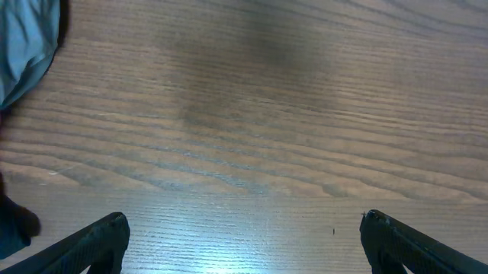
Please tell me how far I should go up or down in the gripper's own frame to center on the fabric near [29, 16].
73mm up.
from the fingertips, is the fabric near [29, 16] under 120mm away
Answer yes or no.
No.
